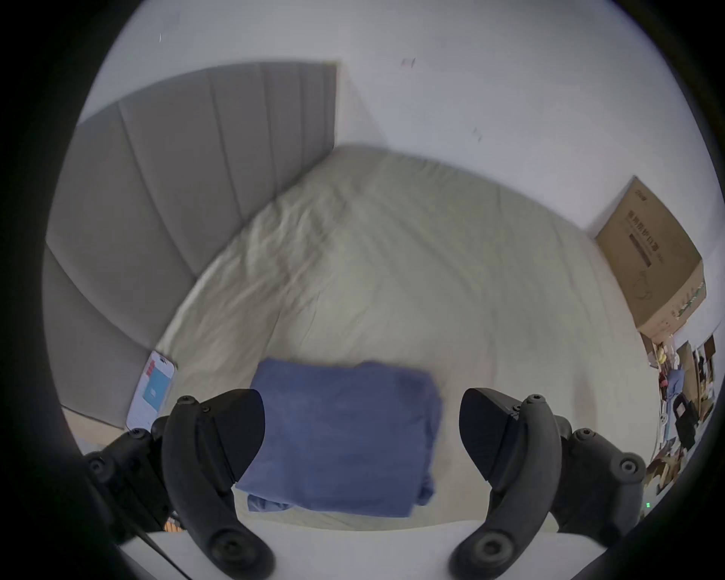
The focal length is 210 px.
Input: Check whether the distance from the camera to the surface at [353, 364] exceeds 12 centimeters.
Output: yep
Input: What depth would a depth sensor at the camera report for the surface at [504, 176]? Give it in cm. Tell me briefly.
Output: It's roughly 73.4 centimeters from the lens.
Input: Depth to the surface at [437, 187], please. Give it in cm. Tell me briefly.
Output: Looks like 58.8 centimeters.
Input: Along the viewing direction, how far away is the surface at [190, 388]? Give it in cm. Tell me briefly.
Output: Looks like 22.1 centimeters.
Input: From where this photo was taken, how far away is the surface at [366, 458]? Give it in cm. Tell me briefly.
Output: It's about 20.4 centimeters away.
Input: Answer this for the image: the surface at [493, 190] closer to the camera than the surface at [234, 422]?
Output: nope
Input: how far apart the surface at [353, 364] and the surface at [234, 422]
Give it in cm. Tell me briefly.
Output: It comes to 22.0 centimeters.
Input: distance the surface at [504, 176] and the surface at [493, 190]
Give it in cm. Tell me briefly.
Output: Straight line: 19.5 centimeters.
